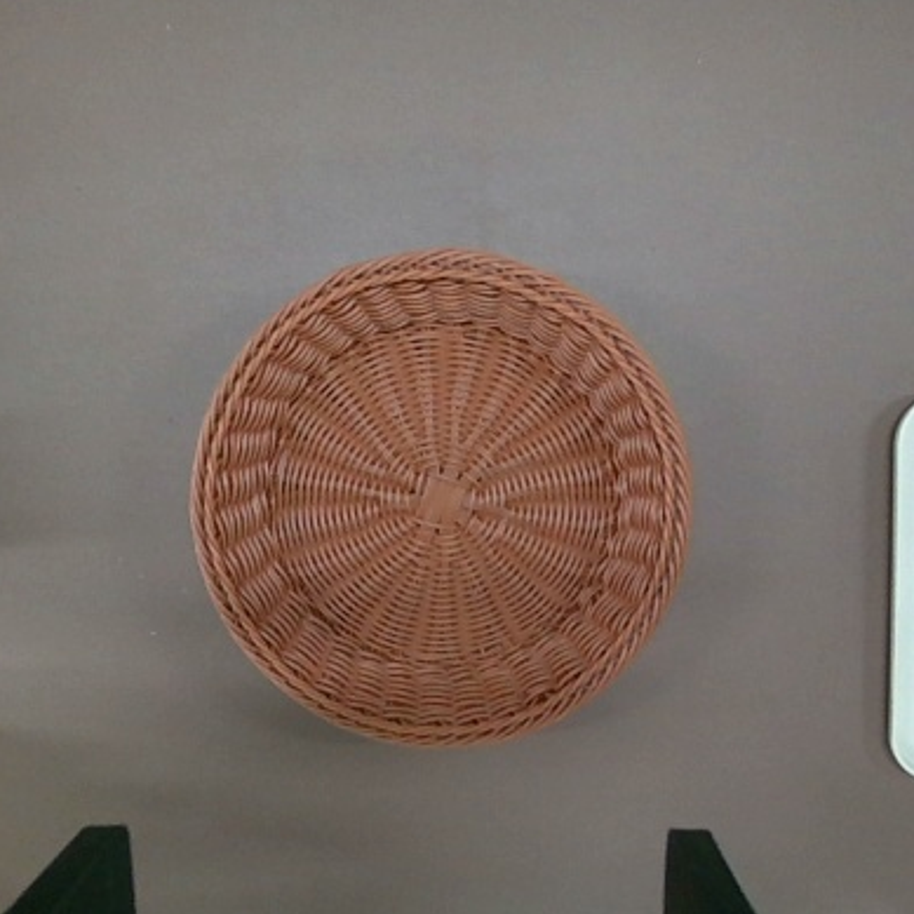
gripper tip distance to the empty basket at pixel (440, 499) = 42.1 centimeters
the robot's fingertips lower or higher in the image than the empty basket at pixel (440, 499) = lower
